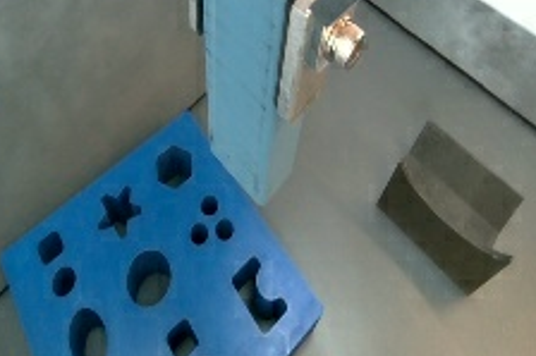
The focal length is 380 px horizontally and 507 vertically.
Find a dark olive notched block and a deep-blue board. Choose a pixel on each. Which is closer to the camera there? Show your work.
Dark olive notched block: pixel (455, 204), depth: about 45.3 cm
Deep-blue board: pixel (156, 275), depth: about 41.1 cm
Comparison: 41.1 < 45.3
Closer to the camera: deep-blue board
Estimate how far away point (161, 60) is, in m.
0.49
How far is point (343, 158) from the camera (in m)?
0.49
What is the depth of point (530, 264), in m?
0.43
